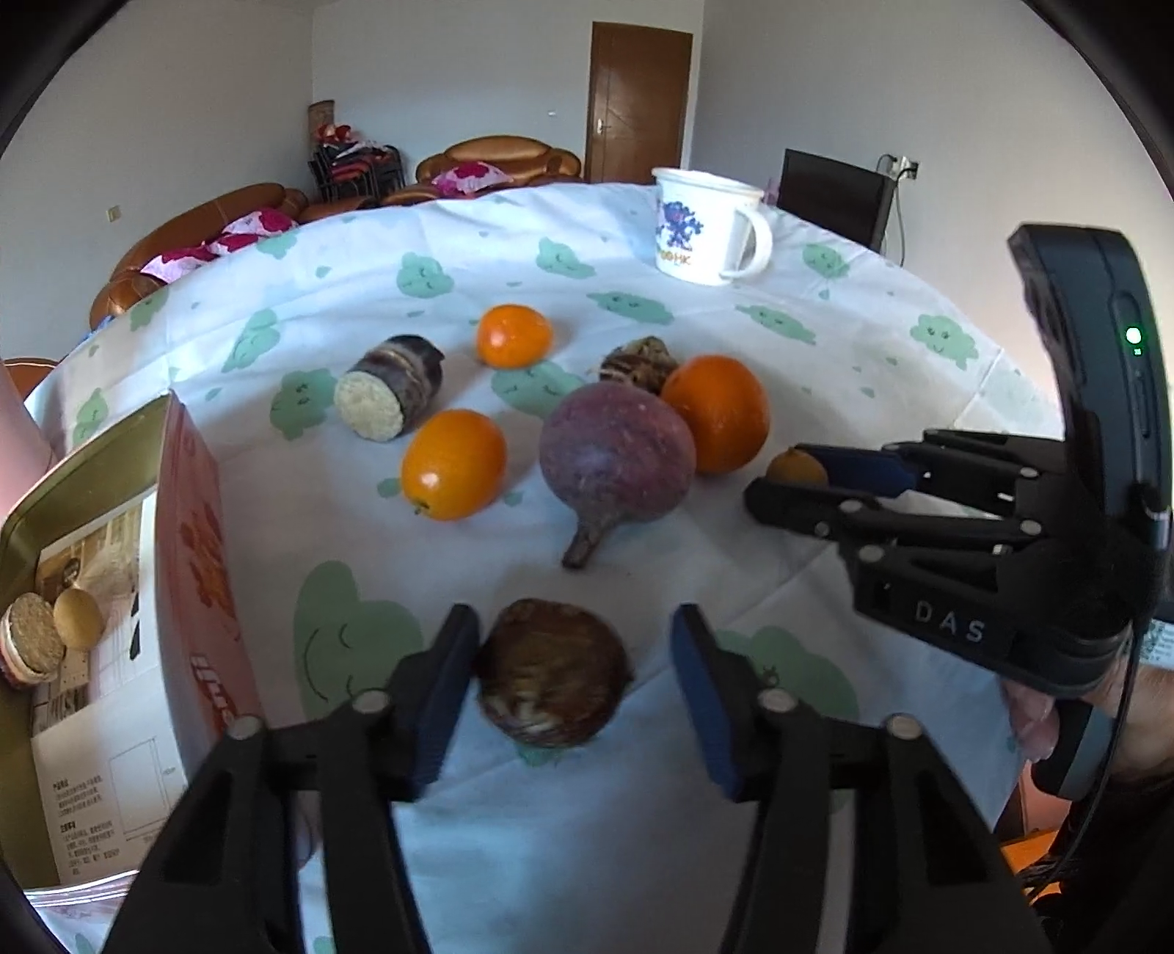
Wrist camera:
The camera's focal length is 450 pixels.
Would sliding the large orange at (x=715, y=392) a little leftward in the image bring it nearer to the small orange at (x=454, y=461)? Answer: yes
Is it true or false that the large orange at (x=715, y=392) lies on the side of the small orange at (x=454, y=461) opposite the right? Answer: false
